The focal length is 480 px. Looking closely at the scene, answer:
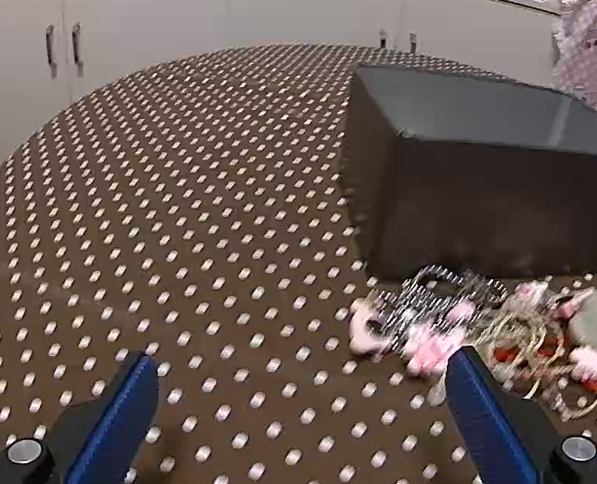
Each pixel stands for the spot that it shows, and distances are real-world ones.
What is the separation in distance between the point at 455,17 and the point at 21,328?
40.84 inches

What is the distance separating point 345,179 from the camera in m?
0.247

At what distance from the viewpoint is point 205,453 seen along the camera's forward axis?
13.2 centimetres

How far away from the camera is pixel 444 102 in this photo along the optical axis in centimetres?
19.5

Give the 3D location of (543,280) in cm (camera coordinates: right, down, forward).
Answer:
(11.9, 1.9, 20.9)

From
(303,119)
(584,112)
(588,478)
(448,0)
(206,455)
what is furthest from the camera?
(448,0)

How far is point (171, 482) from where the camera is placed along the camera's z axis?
0.399 feet

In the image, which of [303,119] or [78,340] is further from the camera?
[303,119]

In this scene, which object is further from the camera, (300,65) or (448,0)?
(448,0)

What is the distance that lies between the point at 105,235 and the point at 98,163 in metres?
0.074

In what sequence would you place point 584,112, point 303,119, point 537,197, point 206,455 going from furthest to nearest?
point 303,119 > point 584,112 > point 537,197 > point 206,455

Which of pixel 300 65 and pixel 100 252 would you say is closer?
pixel 100 252

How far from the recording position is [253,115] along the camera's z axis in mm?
328

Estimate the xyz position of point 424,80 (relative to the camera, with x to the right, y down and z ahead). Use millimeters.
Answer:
(63, -81, 223)

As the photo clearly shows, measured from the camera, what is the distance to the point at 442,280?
0.199 metres

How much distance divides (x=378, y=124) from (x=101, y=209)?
0.140 metres

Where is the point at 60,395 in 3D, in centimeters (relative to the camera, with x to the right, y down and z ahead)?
(-8.0, 5.2, 13.9)

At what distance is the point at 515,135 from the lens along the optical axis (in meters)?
0.173

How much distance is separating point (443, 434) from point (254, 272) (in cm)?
10.0

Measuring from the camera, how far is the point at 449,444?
0.458 ft

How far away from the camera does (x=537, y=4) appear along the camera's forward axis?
35.57 inches

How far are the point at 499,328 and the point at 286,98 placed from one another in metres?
0.259

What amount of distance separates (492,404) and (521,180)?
0.114 metres
